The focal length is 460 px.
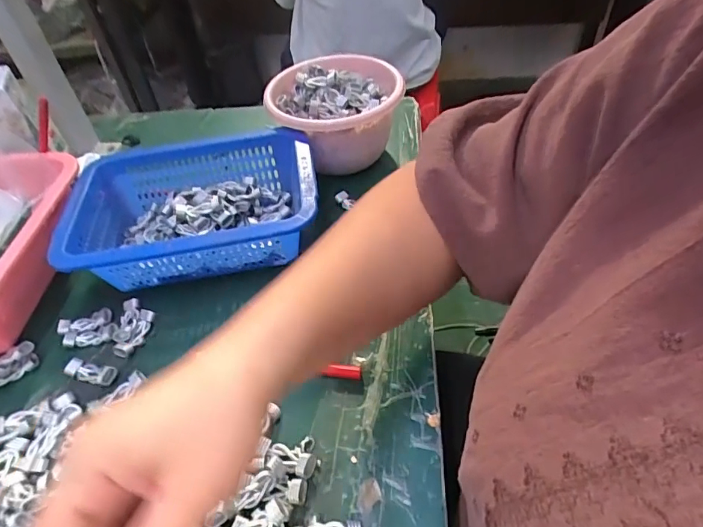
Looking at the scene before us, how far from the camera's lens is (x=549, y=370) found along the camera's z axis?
19.4 cm

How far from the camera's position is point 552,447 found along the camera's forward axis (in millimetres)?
183

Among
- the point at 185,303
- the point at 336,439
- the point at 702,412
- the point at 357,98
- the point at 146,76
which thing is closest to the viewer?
the point at 702,412

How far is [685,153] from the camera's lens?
6.77 inches

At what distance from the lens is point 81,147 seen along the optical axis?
0.574 metres

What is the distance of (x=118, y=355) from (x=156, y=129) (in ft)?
1.208

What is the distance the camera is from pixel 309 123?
1.452 feet

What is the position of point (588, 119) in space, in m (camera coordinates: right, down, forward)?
(0.107, -0.065, 0.207)

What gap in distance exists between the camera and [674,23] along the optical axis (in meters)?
0.181

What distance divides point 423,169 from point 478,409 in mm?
147

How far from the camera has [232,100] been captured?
1.935 metres

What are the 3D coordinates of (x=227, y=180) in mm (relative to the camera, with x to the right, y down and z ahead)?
(-130, -87, 479)

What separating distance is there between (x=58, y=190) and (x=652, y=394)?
1.544ft

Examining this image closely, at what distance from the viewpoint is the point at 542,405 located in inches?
7.53

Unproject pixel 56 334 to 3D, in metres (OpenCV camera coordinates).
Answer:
(-0.256, 0.062, 0.400)

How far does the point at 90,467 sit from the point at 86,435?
11 mm

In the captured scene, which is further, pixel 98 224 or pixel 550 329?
pixel 98 224

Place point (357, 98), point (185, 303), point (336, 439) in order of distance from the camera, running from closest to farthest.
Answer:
point (336, 439) → point (185, 303) → point (357, 98)

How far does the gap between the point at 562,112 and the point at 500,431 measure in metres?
0.154

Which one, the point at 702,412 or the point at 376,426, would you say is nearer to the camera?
the point at 702,412

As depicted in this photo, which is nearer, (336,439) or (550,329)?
(550,329)

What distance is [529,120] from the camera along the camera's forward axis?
247mm

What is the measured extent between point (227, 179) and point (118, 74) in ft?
4.298
